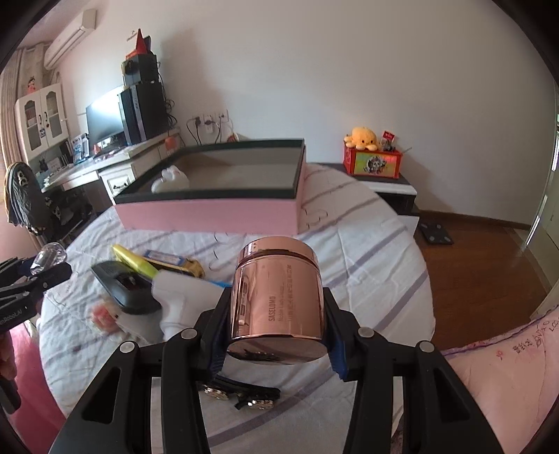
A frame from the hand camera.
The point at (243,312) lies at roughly 0.08 metres from the camera.
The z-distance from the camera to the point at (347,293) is 0.18 metres.
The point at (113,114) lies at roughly 1.02 metres from the camera.
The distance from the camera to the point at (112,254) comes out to 0.24 metres.
